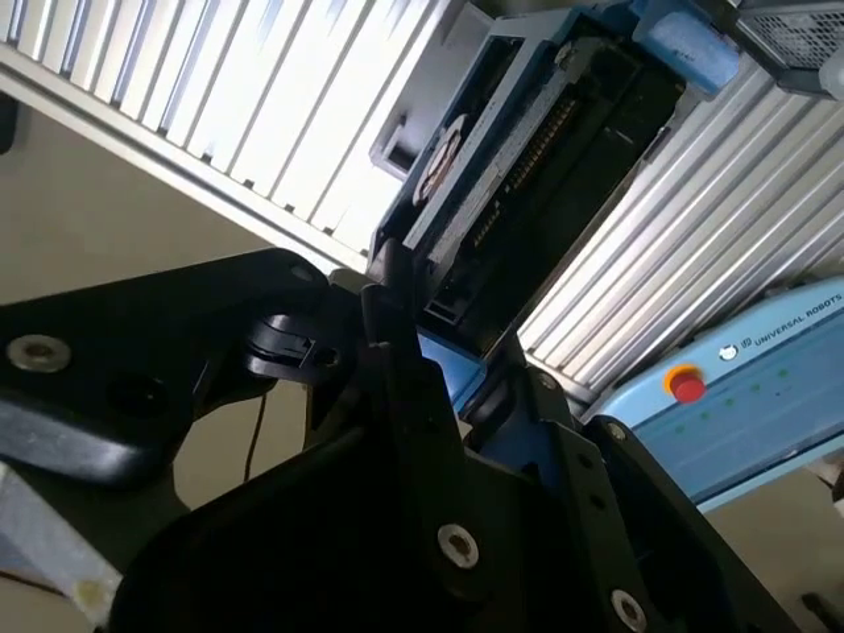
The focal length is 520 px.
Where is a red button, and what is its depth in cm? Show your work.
Position in the image: (687, 385)
Edge pixels: (674, 396), (700, 378)
Size in the image = sqrt((700 - 674)^2 + (396 - 378)^2) = 32 px
Real size: about 2.9 cm
Depth = focal length * real size / size in the image = 520 * 2.9 / 32 = 47.1 cm
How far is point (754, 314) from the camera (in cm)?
47.9
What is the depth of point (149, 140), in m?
0.441
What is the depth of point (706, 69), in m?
0.108
